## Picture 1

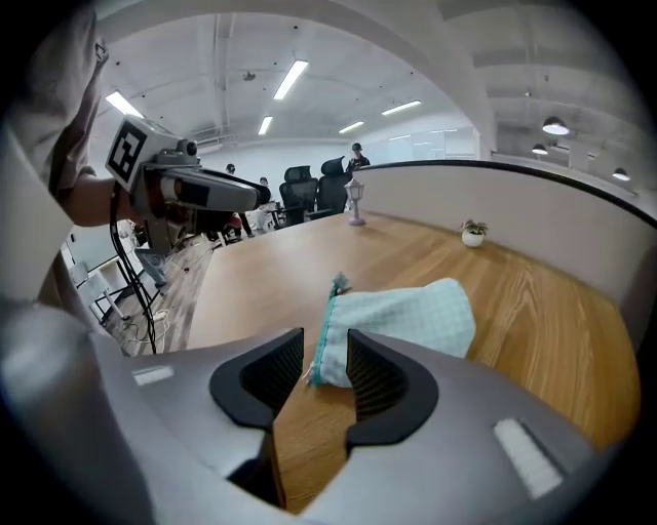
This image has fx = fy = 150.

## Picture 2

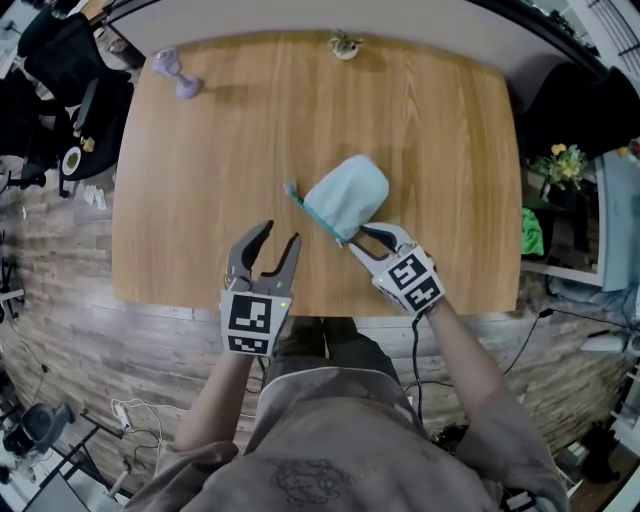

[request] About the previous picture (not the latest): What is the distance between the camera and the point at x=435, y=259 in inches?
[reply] 13.2 in
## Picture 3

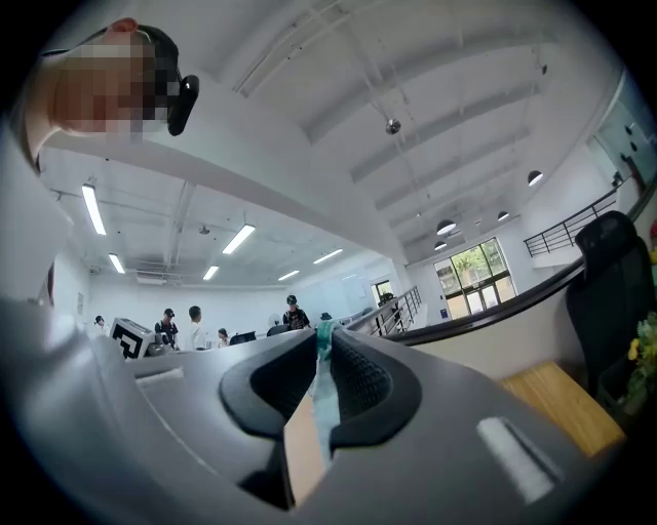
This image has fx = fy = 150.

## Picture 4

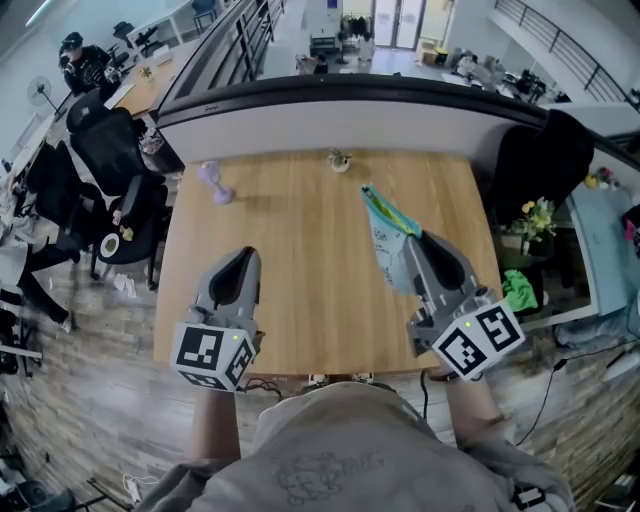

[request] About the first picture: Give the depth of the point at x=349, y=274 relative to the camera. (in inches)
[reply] 13.3 in
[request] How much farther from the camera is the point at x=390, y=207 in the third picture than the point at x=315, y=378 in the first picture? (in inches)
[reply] 165.6 in
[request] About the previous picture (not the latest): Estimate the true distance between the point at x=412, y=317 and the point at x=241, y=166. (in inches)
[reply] 199.8 in
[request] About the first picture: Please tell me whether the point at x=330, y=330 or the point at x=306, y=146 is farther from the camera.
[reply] The point at x=306, y=146
